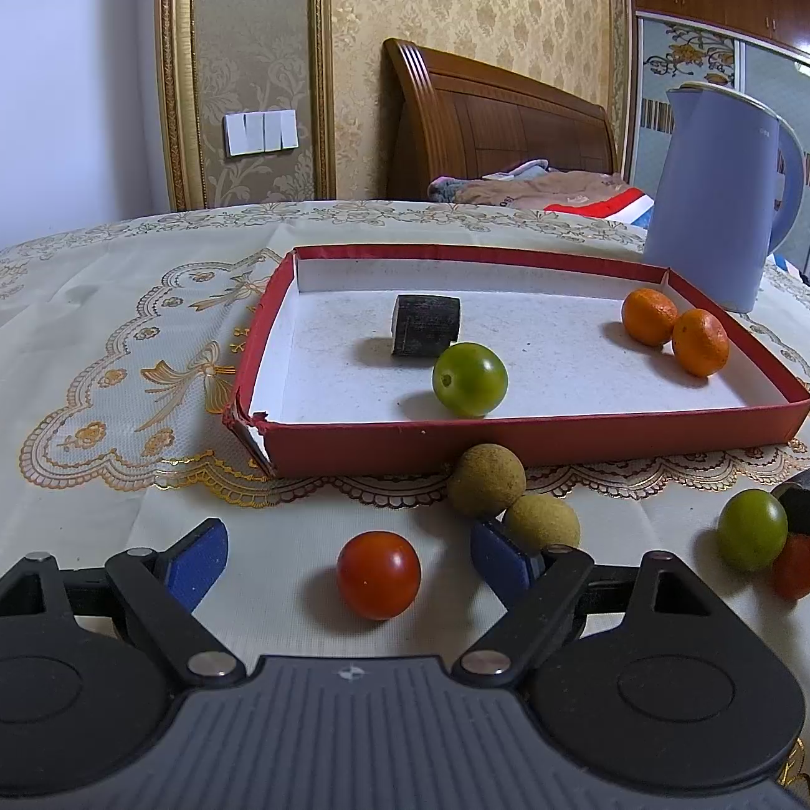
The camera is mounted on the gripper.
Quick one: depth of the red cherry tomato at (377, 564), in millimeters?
Approx. 131 millimeters.

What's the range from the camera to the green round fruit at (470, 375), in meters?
Approx. 0.197 meters.

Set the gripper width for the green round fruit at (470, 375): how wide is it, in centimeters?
Approx. 3.4 centimeters.

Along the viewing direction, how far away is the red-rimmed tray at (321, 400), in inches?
Approx. 8.8 inches.

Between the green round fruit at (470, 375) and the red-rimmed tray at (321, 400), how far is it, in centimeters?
Approx. 7.2 centimeters.

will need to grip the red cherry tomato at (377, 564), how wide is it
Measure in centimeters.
Approx. 2.5 centimeters.

